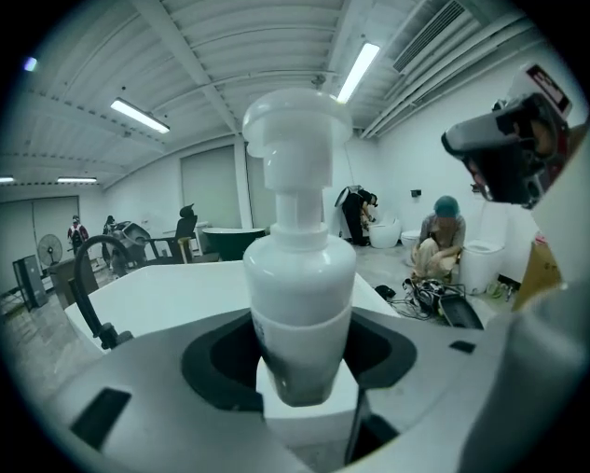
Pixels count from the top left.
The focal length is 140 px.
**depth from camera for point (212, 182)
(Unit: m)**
roughly 2.95m

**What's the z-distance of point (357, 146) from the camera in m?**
roughly 2.84m

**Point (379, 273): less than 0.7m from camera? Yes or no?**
no

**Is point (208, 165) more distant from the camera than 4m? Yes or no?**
no

